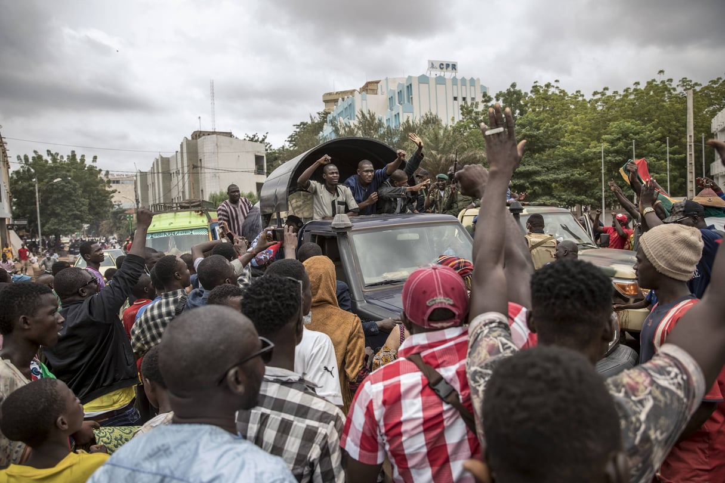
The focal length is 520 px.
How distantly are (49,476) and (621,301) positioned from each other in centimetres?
596

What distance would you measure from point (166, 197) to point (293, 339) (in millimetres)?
77650

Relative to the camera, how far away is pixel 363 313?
4777 millimetres

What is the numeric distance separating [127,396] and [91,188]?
66.8 m

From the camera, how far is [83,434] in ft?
9.19

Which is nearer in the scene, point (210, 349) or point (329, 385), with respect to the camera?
point (210, 349)

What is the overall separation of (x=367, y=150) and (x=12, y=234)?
44.2m

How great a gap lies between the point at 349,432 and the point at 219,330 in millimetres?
676

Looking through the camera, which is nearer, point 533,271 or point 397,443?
point 397,443

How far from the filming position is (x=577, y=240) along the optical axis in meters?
8.54

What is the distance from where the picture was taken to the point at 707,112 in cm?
3872

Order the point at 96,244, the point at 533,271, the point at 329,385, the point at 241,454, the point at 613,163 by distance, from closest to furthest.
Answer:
the point at 241,454 → the point at 533,271 → the point at 329,385 → the point at 96,244 → the point at 613,163

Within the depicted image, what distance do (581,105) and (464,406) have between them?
4369cm

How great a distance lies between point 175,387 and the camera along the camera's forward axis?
4.98 ft

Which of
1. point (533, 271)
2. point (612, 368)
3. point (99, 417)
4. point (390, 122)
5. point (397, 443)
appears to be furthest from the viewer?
point (390, 122)

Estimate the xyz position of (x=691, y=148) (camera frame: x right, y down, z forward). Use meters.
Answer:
(12.99, -3.69, 20.59)

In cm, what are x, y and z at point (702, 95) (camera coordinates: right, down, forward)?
(2563, -1100, 3928)

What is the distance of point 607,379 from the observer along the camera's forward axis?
140 cm

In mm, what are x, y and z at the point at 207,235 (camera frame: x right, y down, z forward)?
(-3825, -140, 12852)

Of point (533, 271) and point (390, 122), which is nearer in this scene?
point (533, 271)

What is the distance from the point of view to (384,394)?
182 centimetres

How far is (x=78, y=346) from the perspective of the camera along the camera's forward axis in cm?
362

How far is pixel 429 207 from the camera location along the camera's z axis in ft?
29.9
